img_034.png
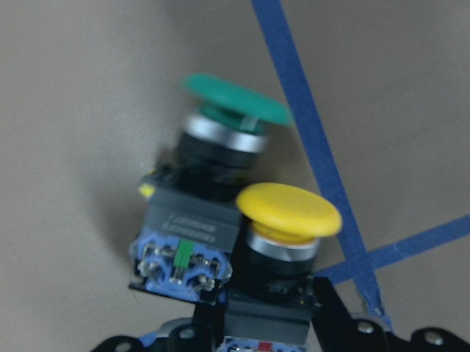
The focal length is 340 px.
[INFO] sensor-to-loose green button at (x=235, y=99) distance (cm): 12.9
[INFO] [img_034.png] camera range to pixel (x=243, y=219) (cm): 13.8
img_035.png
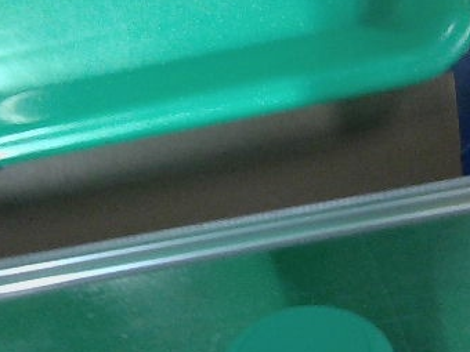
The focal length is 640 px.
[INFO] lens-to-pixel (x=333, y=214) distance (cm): 19.0
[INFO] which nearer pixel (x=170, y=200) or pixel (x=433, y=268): pixel (x=433, y=268)
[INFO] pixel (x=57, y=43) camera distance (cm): 23.1
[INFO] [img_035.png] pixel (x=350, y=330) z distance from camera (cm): 14.8
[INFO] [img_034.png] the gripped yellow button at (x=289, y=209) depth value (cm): 13.1
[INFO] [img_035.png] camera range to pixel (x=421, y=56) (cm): 21.0
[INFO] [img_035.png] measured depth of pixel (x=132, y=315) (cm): 19.0
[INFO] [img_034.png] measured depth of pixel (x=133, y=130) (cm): 15.5
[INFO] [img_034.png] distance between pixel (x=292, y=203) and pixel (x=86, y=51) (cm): 10.9
